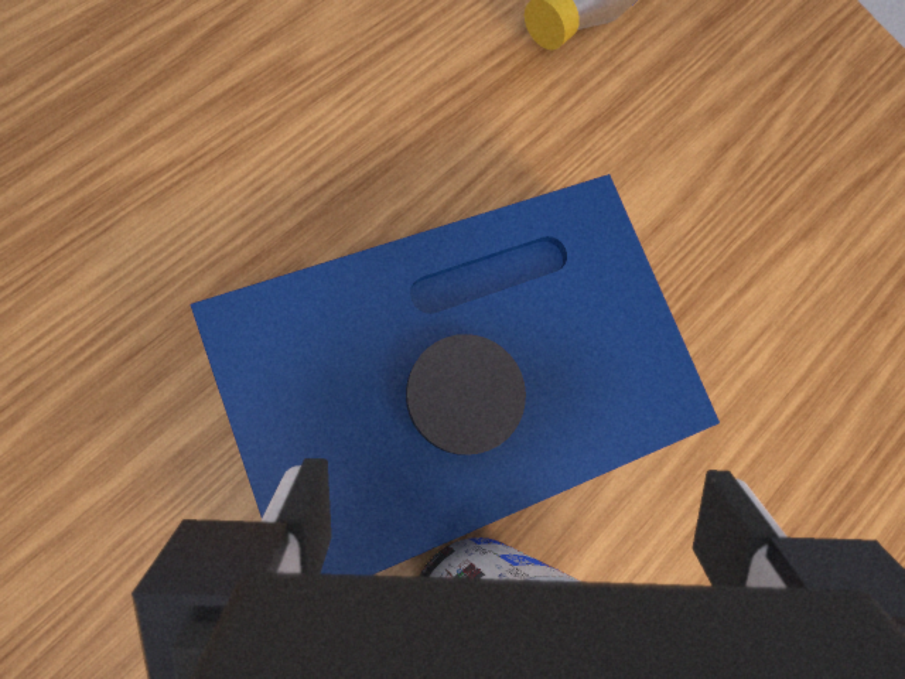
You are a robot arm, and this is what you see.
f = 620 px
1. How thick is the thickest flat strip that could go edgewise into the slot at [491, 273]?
0.7 in
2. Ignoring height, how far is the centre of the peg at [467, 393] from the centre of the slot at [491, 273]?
2.3 in
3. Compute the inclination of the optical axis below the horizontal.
75 deg
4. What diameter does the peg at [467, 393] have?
2.1 in
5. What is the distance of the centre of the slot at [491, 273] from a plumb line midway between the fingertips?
4.0 in
